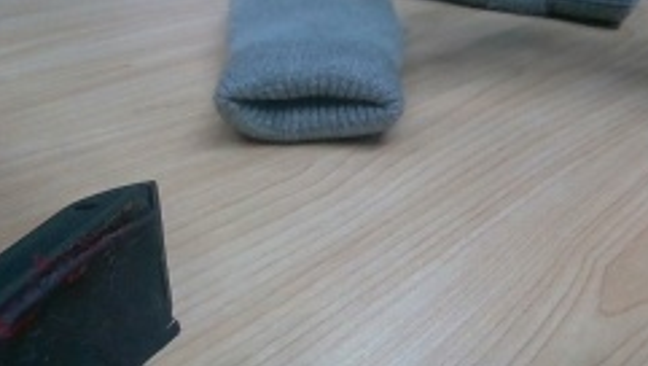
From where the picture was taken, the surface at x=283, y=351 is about 16.7 cm away.
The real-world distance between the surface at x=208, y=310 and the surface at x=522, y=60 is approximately 25.7 cm.
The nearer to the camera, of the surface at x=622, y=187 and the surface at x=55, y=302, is the surface at x=55, y=302.
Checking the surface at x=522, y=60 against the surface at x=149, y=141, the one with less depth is the surface at x=149, y=141.
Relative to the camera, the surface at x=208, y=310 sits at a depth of 18.2 cm.
